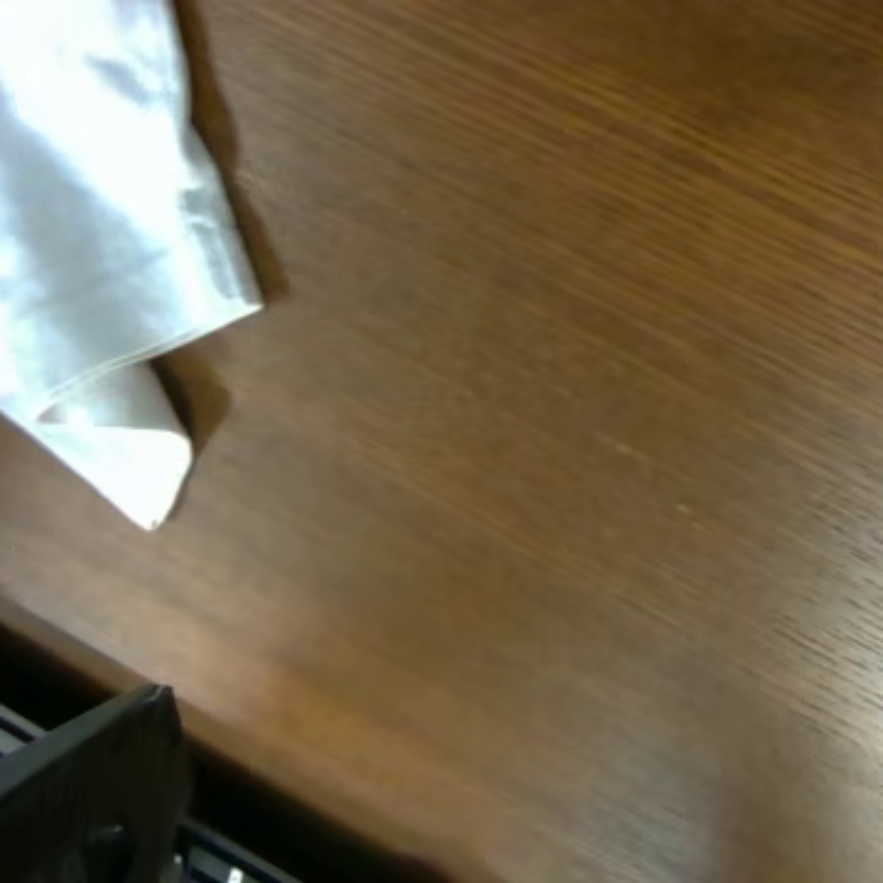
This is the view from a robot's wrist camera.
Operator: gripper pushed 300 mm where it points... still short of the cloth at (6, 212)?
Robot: No
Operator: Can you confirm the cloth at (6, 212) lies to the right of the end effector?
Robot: No
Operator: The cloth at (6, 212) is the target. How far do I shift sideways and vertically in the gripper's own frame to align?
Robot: 154 mm left, then 38 mm up
